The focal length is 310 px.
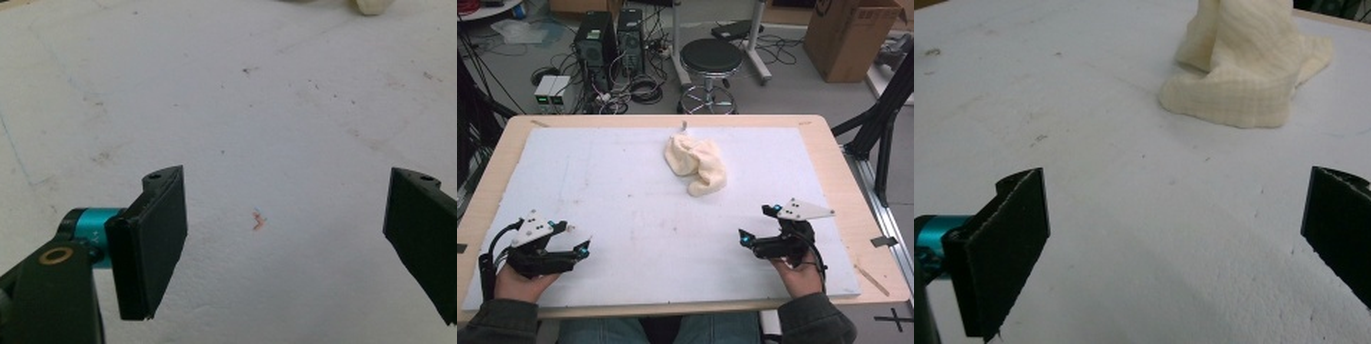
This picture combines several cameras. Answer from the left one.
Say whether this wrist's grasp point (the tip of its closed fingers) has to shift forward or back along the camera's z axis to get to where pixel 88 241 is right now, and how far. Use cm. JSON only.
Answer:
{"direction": "back", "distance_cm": 3.2}

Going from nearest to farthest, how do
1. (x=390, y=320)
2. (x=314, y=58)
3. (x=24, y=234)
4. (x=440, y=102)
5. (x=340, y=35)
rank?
(x=390, y=320) → (x=24, y=234) → (x=440, y=102) → (x=314, y=58) → (x=340, y=35)

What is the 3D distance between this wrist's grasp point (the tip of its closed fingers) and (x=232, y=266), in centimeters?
5.7

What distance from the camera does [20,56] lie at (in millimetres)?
284

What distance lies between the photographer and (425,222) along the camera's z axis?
0.08m

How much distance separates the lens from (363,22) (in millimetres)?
303

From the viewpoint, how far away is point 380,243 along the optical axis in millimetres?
151

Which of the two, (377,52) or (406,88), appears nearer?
(406,88)

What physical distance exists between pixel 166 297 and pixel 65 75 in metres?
0.21

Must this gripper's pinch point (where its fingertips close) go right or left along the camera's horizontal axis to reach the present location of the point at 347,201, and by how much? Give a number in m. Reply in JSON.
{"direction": "right", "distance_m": 0.047}

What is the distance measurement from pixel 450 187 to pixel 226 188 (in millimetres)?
131

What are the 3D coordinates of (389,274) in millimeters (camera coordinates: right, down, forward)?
(76, 49, 140)

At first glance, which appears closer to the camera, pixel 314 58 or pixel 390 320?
pixel 390 320

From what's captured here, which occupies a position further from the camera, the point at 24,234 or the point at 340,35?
the point at 340,35

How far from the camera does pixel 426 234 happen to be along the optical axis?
3.07 inches

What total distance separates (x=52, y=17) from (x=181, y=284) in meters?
0.32

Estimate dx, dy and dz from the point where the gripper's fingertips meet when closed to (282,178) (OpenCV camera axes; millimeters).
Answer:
(12, -3, 70)

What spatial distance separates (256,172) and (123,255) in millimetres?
121

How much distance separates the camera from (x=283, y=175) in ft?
0.60

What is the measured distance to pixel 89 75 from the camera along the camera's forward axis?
0.26 m

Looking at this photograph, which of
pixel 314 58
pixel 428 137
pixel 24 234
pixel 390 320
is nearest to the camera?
pixel 390 320

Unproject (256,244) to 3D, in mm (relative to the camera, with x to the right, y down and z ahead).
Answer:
(14, 36, 155)

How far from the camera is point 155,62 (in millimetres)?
268

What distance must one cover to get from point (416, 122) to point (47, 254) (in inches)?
8.82

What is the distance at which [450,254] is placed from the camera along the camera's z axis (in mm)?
69

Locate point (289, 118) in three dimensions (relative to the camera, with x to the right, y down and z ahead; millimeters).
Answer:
(43, -38, 215)

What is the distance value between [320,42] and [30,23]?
28.7 cm
